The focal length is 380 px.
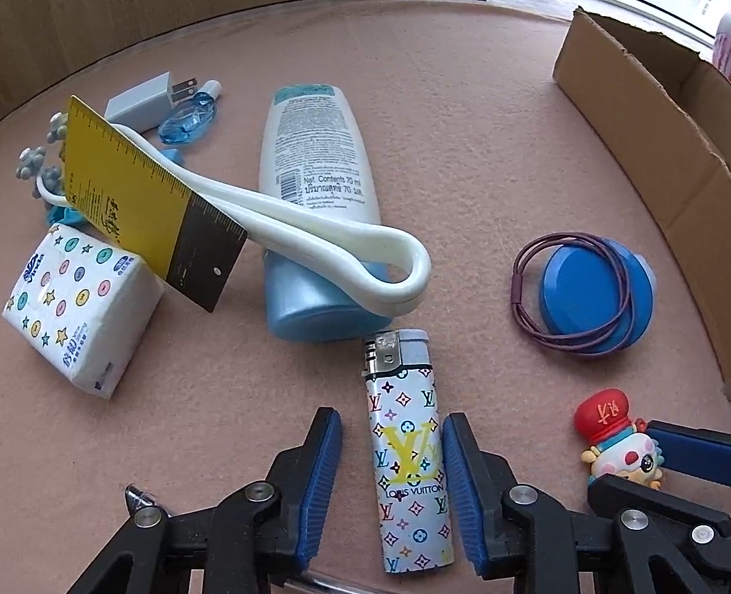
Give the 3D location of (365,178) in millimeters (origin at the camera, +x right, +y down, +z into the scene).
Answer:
(0, -47, 145)

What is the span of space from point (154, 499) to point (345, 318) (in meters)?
0.099

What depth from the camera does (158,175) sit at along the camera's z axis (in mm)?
108

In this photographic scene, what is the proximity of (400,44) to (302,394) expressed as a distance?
253 millimetres

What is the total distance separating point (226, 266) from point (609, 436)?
14.9cm

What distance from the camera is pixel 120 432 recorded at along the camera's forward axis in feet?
0.396

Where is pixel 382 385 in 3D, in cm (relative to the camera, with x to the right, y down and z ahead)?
(0.5, 2.7, 11.4)

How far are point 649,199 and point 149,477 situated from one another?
0.276 m

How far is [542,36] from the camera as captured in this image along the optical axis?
267mm

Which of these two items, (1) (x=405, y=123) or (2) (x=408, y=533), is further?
(1) (x=405, y=123)

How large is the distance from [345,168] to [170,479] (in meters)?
0.134

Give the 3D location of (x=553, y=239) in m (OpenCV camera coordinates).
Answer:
(0.078, -0.025, 0.144)

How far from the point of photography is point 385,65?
0.731 feet

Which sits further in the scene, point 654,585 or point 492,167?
point 492,167

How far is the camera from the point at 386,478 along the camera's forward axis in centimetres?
10.5

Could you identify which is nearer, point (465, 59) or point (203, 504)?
point (203, 504)

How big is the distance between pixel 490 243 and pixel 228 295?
112mm

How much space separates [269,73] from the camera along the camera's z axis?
0.721ft

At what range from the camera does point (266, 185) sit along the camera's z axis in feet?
0.461

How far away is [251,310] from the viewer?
0.144 m

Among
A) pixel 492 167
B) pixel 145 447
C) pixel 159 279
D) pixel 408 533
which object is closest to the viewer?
pixel 408 533

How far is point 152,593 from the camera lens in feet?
0.145

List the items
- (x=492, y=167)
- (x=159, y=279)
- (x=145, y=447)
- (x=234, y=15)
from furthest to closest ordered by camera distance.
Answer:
(x=234, y=15) > (x=492, y=167) > (x=159, y=279) > (x=145, y=447)
